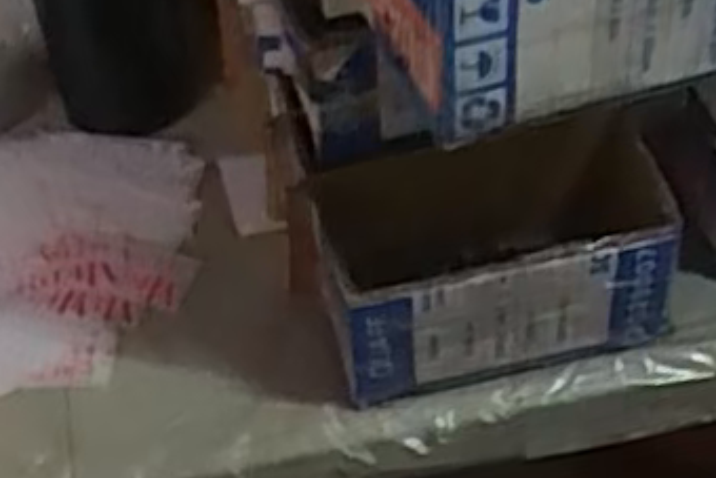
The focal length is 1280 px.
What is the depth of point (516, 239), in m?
0.551
